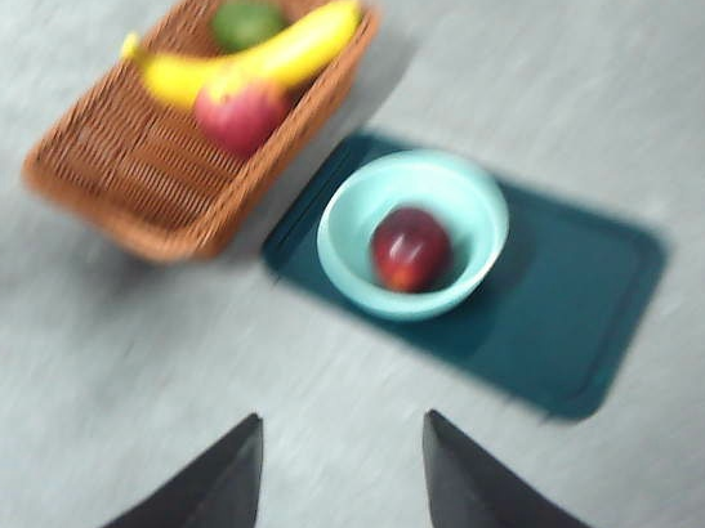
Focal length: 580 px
Question: Sideways move to line up with the red apple at column 240, row 111, please.
[A] 7.7 cm to the left
[B] 7.7 cm to the right
Answer: [A] 7.7 cm to the left

Question: Sideways move to line up with the plum at column 411, row 249, please.
[A] 4.6 cm to the right
[B] 4.6 cm to the left
Answer: [A] 4.6 cm to the right

Question: Sideways move to line up with the dark tray at column 576, row 307, please.
[A] 16.1 cm to the left
[B] 16.1 cm to the right
Answer: [B] 16.1 cm to the right

Question: Sideways move to line up with the teal bowl at column 472, row 205, please.
[A] 9.2 cm to the right
[B] 9.2 cm to the left
Answer: [A] 9.2 cm to the right

Question: Sideways move to line up with the yellow banana at column 266, row 56, please.
[A] 6.3 cm to the left
[B] 6.3 cm to the right
Answer: [A] 6.3 cm to the left

Question: How far in front of the end effector tip, along its axis, is the red apple at column 240, row 111?
[A] 103.1 cm
[B] 21.7 cm
[C] 61.3 cm
[D] 36.5 cm
Answer: [D] 36.5 cm

